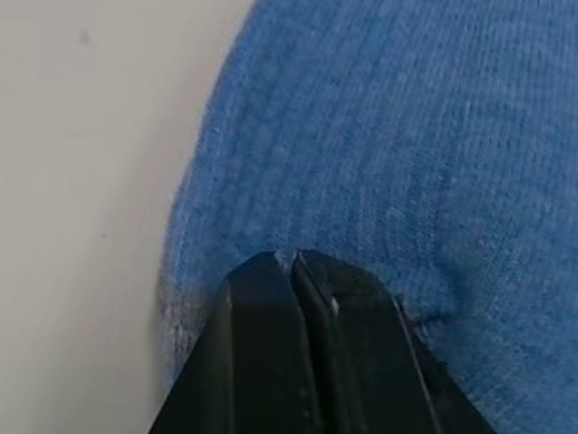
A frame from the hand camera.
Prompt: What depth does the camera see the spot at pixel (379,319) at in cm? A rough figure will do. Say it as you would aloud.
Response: eight centimetres

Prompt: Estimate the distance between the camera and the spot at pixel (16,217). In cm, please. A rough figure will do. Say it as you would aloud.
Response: twelve centimetres

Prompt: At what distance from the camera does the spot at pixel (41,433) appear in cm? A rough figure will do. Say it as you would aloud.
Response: ten centimetres

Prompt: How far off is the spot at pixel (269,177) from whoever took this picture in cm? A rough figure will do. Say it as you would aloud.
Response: ten centimetres

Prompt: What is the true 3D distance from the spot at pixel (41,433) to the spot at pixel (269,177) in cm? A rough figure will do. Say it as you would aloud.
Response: five centimetres

